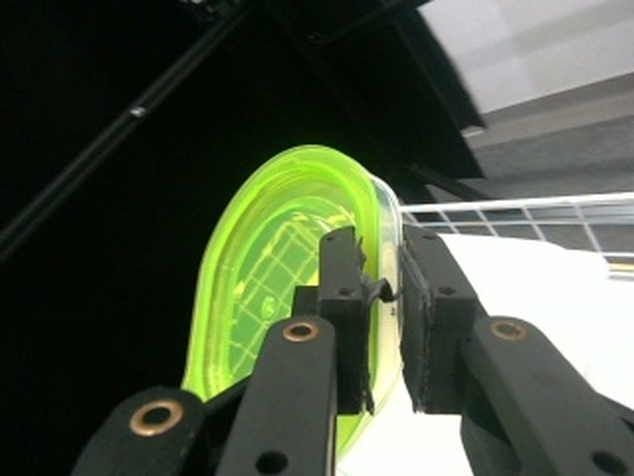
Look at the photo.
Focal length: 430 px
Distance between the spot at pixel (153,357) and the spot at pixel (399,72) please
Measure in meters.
roughly 1.054 m

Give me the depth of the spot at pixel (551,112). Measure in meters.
roughly 1.622 m

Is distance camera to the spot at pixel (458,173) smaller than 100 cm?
no

